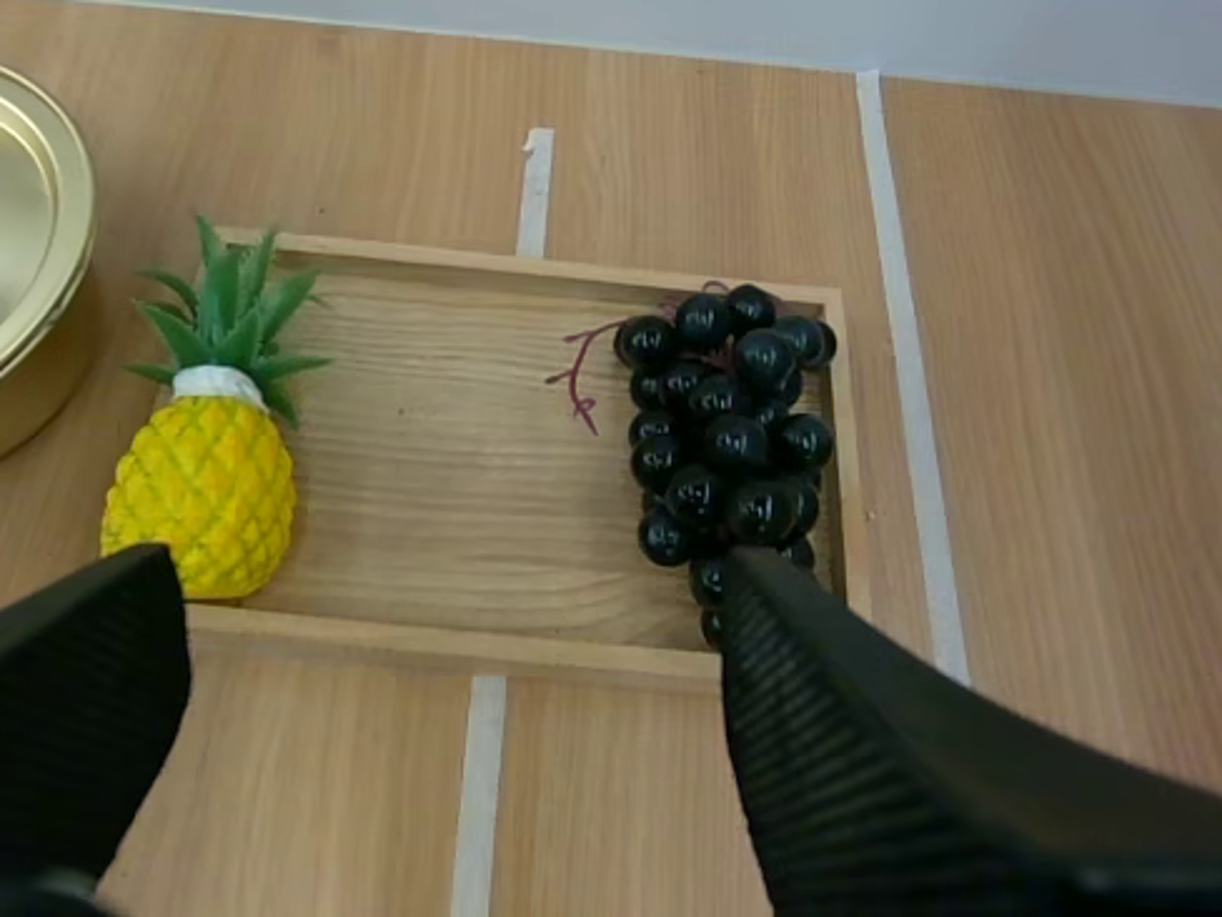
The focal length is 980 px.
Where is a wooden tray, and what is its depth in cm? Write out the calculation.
Location: (469, 497)
Opposite edges: (451, 666), (493, 255)
Apparent size = sqrt((493 - 451)^2 + (666 - 255)^2) = 413 px
Real size: about 16.0 cm
Distance from the camera = focal length * real size / apparent size = 980 * 16.0 / 413 = 38.0 cm
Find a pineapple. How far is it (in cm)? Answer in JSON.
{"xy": [201, 489], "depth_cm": 29.7}
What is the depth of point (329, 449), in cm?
36.8
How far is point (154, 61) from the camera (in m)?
0.475
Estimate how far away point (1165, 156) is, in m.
0.482
